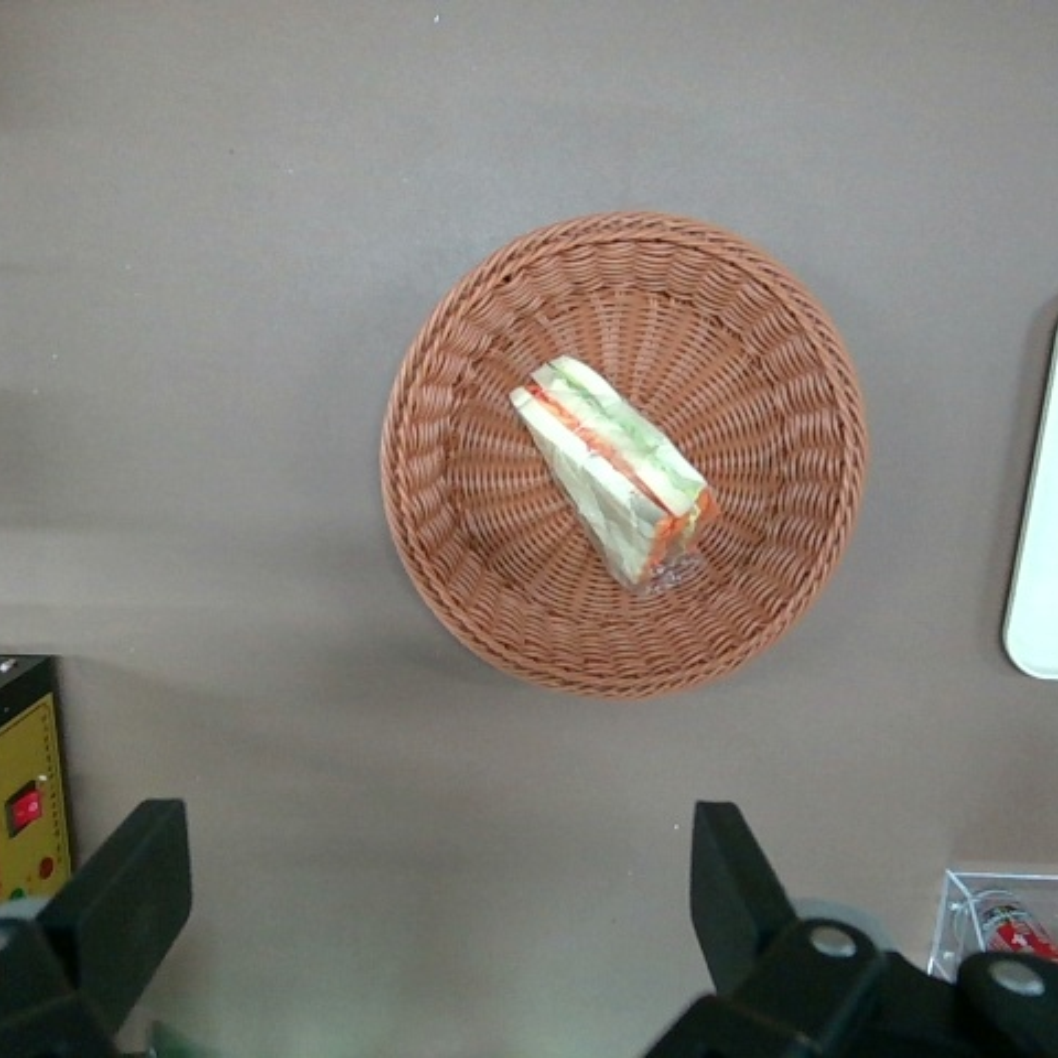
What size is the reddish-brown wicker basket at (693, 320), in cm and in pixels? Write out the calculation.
Actual span ≈ 29.0 cm
Opposite edges: (546, 685), (700, 223)
Span in pixels = √((700 − 546)² + (685 − 223)²) = 487 px
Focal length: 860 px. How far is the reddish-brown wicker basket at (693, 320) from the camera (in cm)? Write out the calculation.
Distance from the camera = focal length × actual span / span in pixels = 860 × 29.0 / 487 = 51.2 cm
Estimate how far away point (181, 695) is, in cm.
60.5
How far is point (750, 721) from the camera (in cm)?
60.6
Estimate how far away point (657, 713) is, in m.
0.60
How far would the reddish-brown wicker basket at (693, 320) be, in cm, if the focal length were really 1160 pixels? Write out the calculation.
Distance from the camera = focal length × actual span / span in pixels = 1160 × 29.0 / 487 = 69.1 cm
